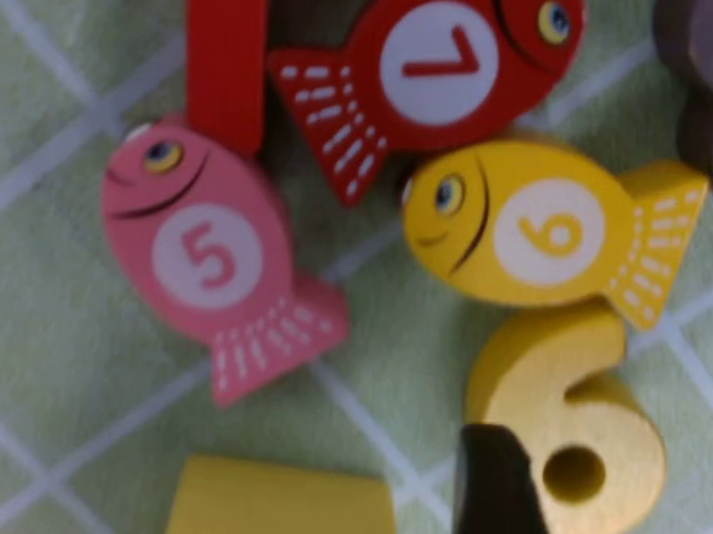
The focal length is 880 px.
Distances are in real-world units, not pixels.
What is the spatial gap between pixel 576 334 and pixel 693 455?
0.130 ft

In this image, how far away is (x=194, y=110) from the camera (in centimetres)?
11.3

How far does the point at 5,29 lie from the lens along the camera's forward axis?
12.0 cm

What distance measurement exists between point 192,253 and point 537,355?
0.051 metres

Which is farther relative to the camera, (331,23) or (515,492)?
(331,23)

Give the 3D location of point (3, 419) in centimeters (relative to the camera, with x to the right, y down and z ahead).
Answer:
(-5.6, 2.4, 13.9)

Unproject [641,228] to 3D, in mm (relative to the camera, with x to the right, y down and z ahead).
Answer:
(38, -5, 120)

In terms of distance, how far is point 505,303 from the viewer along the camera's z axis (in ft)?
0.404

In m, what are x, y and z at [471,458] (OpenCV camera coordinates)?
(0.013, 0.022, 0.102)

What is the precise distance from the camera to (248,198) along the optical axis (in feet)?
0.382

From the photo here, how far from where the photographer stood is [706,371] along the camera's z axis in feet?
0.467

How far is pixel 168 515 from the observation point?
14.7 cm

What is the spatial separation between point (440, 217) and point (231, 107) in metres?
0.031

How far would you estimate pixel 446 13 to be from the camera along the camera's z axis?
0.363ft

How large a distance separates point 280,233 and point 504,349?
39 millimetres

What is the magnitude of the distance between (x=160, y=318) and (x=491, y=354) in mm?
51

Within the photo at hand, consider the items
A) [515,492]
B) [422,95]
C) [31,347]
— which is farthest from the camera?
[31,347]

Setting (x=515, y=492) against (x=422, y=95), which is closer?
(x=515, y=492)

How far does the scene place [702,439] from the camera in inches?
5.78

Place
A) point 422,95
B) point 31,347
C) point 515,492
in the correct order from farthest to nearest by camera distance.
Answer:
point 31,347 → point 422,95 → point 515,492

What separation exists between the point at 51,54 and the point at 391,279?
0.058m

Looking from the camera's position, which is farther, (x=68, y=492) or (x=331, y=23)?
(x=68, y=492)

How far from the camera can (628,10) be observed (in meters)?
0.123
